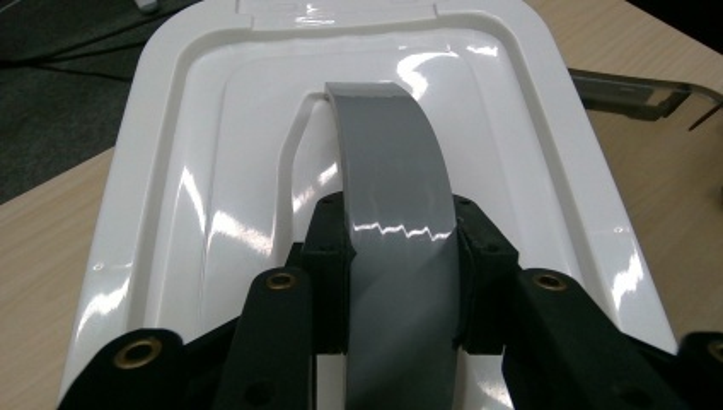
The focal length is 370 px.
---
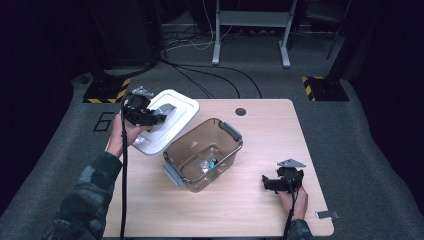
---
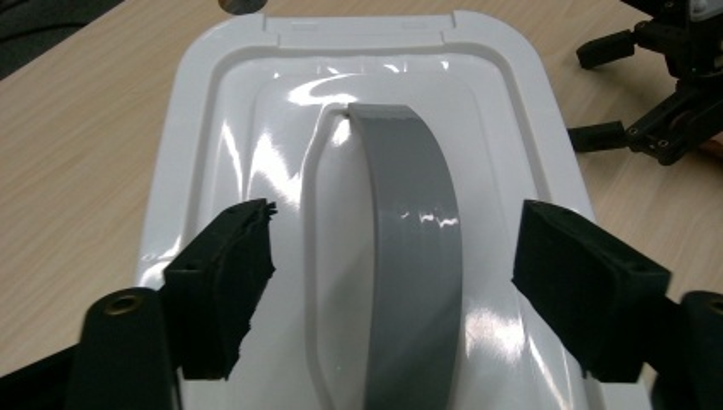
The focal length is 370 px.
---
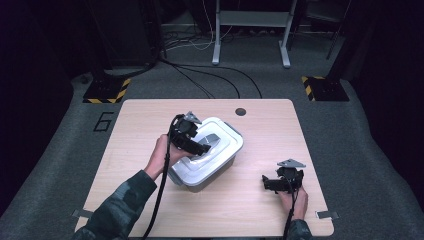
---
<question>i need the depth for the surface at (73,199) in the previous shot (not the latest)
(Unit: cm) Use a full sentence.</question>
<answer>The surface at (73,199) in the previous shot (not the latest) is at a depth of 28.4 centimetres.</answer>
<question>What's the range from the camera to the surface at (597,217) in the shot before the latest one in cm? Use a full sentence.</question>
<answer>Measured from the camera, the surface at (597,217) in the shot before the latest one is 29.2 centimetres away.</answer>
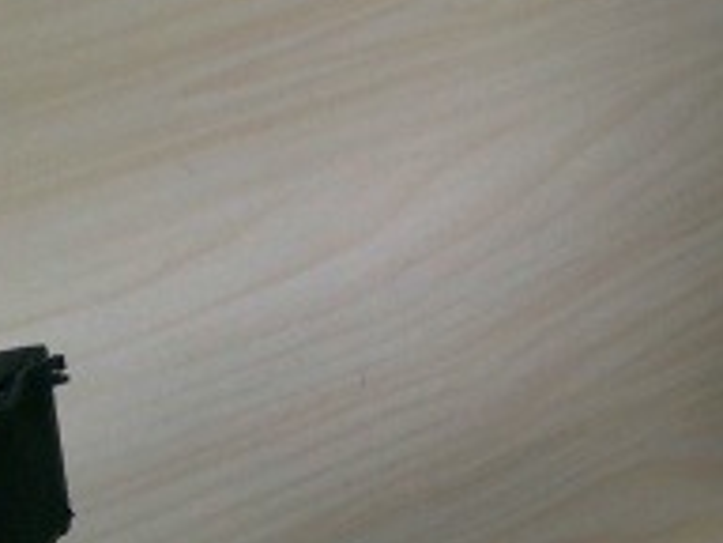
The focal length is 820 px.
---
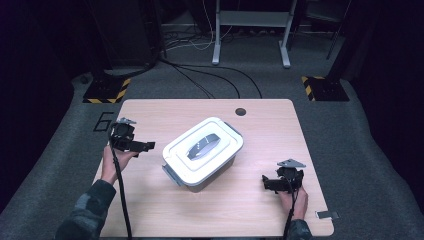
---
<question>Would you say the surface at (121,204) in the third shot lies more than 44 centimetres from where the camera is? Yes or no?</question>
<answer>No.</answer>
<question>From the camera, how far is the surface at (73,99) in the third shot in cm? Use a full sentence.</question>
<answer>The depth of the surface at (73,99) in the third shot is 31.9 centimetres.</answer>
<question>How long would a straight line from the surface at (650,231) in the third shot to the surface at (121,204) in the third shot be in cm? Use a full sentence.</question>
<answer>The actual distance between the surface at (650,231) in the third shot and the surface at (121,204) in the third shot is close to 41.3 centimetres.</answer>
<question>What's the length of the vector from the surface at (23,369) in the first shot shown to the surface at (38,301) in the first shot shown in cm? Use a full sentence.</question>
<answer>The vector from the surface at (23,369) in the first shot shown to the surface at (38,301) in the first shot shown has a length of 5.2 centimetres.</answer>
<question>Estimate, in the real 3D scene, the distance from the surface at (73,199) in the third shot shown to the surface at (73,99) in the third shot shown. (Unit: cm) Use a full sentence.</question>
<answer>The distance of the surface at (73,199) in the third shot shown from the surface at (73,99) in the third shot shown is about 9.7 centimetres.</answer>
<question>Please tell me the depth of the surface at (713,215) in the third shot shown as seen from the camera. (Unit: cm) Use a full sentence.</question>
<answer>The surface at (713,215) in the third shot shown is at a depth of 29.6 centimetres.</answer>
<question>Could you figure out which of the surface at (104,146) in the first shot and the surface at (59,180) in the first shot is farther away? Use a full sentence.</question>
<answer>Comparing the surface at (104,146) in the first shot with the surface at (59,180) in the first shot, the object at greater depth is the surface at (104,146) in the first shot.</answer>
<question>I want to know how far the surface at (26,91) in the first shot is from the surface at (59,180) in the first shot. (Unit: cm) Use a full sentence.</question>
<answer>Between the surface at (26,91) in the first shot and the surface at (59,180) in the first shot, the distance is 128.3 centimetres.</answer>
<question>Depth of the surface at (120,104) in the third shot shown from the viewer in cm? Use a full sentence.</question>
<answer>The surface at (120,104) in the third shot shown lies at roughly 31.8 centimetres from the camera.</answer>
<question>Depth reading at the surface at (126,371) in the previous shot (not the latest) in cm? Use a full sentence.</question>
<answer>As far as I can tell, the surface at (126,371) in the previous shot (not the latest) is 21.2 centimetres from the camera.</answer>
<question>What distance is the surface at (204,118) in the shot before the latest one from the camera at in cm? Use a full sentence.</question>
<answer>The surface at (204,118) in the shot before the latest one has a depth from the camera of 25.8 centimetres.</answer>
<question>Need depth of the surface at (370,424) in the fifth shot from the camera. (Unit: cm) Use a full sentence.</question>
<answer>The surface at (370,424) in the fifth shot has a depth from the camera of 21.6 centimetres.</answer>
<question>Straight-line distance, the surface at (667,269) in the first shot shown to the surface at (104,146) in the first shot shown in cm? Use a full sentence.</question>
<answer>A straight line from the surface at (667,269) in the first shot shown to the surface at (104,146) in the first shot shown would be 138.0 centimetres long.</answer>
